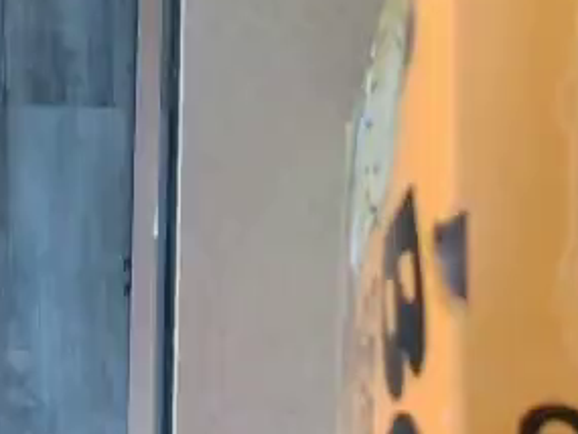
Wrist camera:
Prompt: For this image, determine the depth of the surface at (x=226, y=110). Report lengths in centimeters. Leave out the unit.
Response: 26.7

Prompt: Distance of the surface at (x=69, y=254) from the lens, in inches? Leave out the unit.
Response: 37.4

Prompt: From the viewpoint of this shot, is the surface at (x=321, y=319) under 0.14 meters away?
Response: No

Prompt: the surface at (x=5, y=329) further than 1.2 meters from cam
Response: No

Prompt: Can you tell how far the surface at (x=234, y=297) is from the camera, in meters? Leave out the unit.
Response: 0.260

